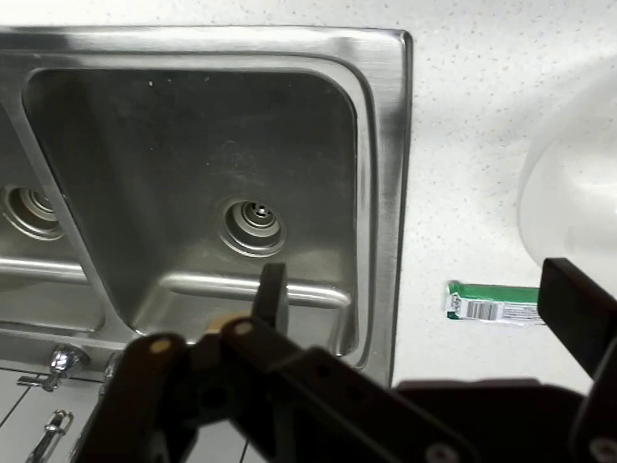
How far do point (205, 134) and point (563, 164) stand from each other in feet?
1.221

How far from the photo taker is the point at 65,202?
0.557 m

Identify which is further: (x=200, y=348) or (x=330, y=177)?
(x=330, y=177)

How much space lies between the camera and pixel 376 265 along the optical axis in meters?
0.525

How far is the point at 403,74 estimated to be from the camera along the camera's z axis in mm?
388

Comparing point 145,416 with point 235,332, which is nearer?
point 145,416

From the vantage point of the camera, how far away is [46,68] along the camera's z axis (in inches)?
17.83

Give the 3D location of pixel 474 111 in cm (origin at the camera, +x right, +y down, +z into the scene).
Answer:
(14.3, -10.3, 40.2)

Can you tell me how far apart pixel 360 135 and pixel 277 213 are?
0.216 metres

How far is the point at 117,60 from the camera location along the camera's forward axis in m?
0.438

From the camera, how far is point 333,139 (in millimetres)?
501

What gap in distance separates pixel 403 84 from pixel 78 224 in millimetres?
419

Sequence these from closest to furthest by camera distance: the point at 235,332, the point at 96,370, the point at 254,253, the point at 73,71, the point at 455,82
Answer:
1. the point at 235,332
2. the point at 455,82
3. the point at 73,71
4. the point at 254,253
5. the point at 96,370

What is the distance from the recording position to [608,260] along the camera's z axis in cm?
43.7

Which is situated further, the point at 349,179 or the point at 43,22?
the point at 349,179

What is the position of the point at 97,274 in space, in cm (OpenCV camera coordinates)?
(-27.7, 5.6, 62.9)

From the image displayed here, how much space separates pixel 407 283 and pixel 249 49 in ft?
0.983

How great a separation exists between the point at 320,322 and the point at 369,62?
426 millimetres

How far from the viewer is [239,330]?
0.378 ft

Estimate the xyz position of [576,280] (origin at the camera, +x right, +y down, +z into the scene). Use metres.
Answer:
(0.078, 0.014, 0.135)

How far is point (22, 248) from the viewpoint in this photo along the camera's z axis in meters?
0.730

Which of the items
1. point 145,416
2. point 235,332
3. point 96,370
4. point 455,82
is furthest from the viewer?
point 96,370

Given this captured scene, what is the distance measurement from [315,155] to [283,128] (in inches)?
1.83
